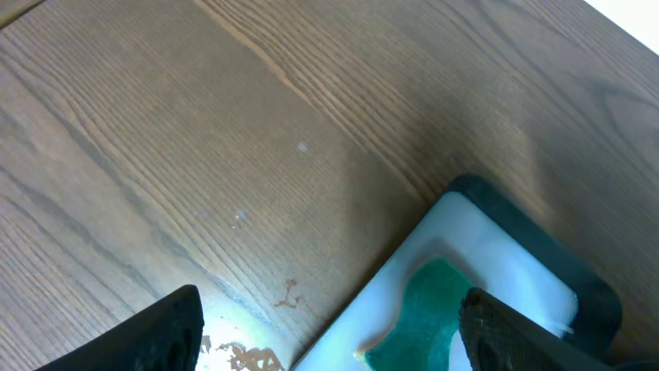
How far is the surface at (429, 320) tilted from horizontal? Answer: 9 degrees
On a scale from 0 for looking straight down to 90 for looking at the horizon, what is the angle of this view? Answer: 15 degrees
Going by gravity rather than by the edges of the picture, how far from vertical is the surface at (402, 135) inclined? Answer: 90 degrees
